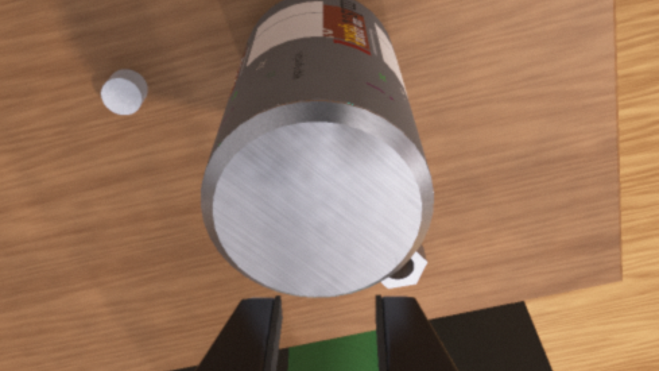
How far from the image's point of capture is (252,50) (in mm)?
225

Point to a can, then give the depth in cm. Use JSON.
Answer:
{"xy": [317, 154], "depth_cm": 16.5}

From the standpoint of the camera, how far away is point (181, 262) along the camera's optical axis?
33.6 centimetres

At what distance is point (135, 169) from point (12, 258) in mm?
89

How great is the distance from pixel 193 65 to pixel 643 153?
923 mm

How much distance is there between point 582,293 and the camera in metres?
1.16

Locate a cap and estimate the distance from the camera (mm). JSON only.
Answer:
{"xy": [124, 92], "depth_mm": 274}

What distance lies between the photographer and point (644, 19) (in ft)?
2.93

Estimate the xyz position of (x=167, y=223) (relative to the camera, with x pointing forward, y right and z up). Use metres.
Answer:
(0.323, -0.083, -0.019)

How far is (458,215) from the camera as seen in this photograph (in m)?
0.32

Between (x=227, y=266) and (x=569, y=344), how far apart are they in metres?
1.06

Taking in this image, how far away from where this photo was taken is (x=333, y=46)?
0.654 ft

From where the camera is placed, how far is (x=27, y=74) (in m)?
0.28

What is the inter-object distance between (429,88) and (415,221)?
125 millimetres

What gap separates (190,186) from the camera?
1.024 feet

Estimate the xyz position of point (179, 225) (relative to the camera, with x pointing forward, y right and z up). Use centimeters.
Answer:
(32.4, -7.7, -2.1)
